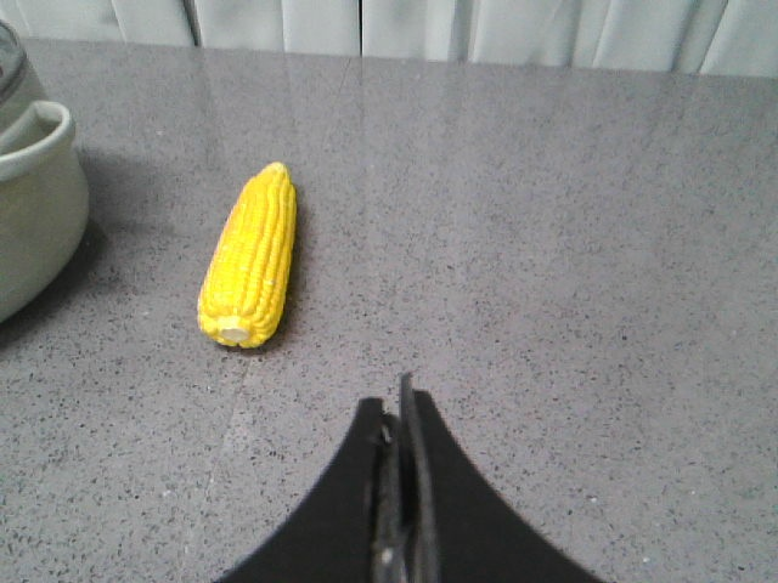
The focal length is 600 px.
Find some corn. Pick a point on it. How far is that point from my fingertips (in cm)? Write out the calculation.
Where the fingertips would meet: at (400, 441), depth ≈ 11.7 cm
Corn: at (244, 286), depth ≈ 35.9 cm
Ahead = object depth - fingertip depth = 35.9 - 11.7 = 24.2 cm
Right of the fingertips ≈ -8.7 cm
Down from the fingertips ≈ -2.7 cm
Straight-line distance = √(ahead² + right² + down²) = √(24.2² + (-8.7)² + (-2.7)²) = 25.9 cm
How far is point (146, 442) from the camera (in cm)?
33.2
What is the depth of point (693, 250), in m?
0.457
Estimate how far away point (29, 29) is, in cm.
71.6
